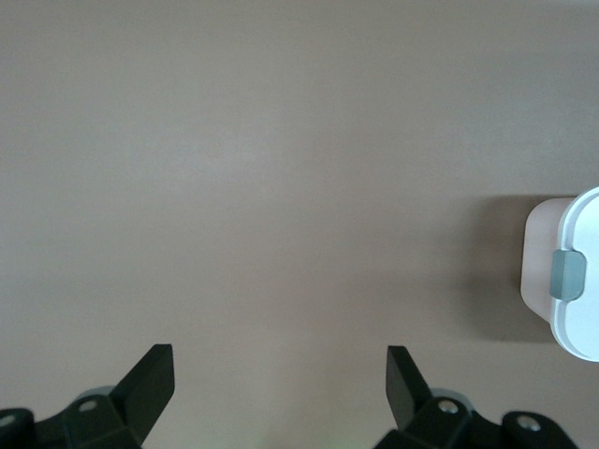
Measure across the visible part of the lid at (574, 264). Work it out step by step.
True size ~ 20.6 cm
Opposite edges: (574, 199), (574, 354)
Apparent size = 354 - 199 = 155 px
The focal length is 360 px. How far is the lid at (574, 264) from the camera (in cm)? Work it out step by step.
Distance = focal length * true size / apparent size = 360 * 20.6 / 155 = 47.8 cm
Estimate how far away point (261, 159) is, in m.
0.625
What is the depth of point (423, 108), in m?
0.601
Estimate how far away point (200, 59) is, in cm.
61.3
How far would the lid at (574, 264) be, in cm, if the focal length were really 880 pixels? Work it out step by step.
Distance = focal length * true size / apparent size = 880 * 20.6 / 155 = 117.0 cm
